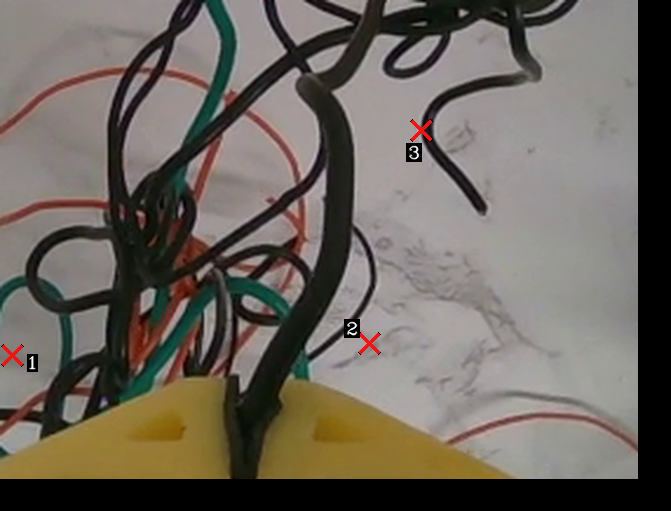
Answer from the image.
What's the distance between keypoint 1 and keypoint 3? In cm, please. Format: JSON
{"result_cm": 14}
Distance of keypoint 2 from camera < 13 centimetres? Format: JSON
{"result": false}
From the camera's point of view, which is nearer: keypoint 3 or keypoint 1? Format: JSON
{"result": "keypoint 1"}
